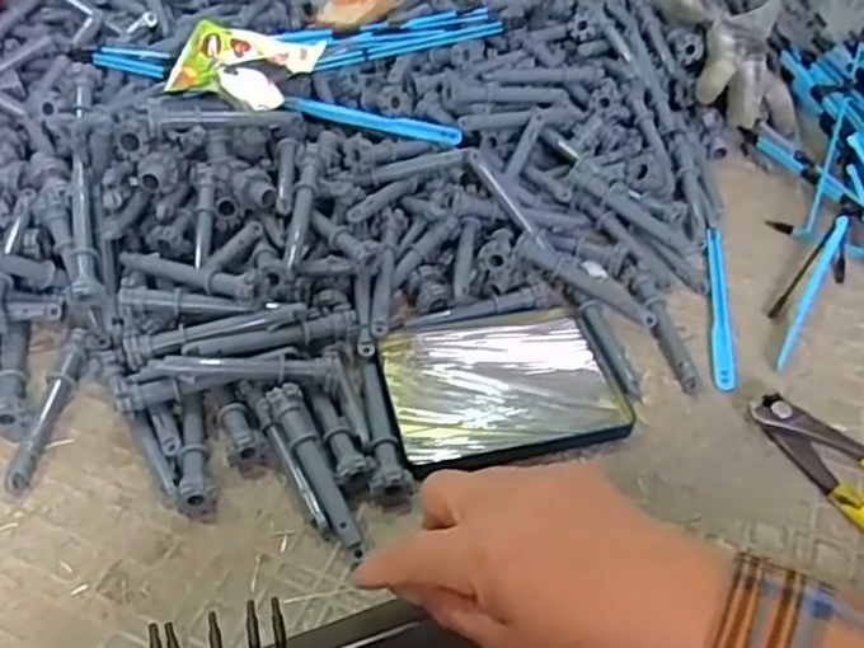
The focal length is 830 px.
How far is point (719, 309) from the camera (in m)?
0.523
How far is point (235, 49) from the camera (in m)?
0.548
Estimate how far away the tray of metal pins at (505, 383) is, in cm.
47.5
